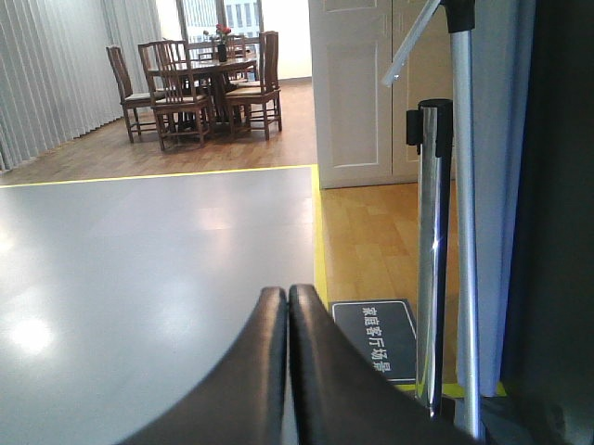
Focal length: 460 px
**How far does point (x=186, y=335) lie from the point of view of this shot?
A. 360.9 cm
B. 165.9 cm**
B.

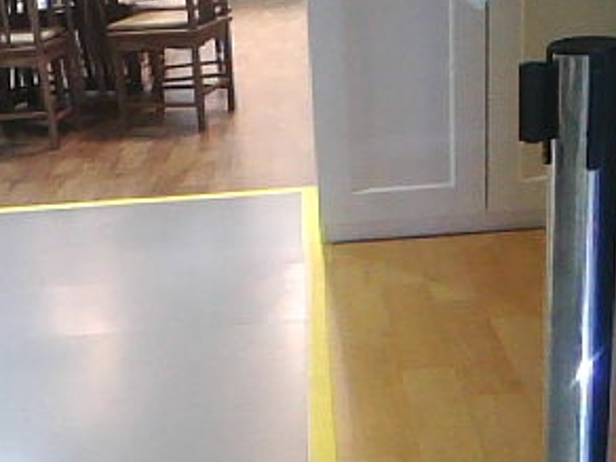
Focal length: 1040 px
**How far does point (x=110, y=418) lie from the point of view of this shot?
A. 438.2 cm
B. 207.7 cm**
B.

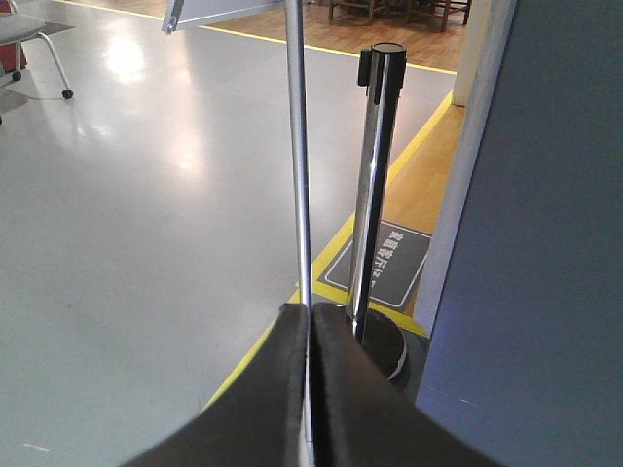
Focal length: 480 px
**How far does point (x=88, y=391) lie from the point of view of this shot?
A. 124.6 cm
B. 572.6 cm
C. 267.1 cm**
A.

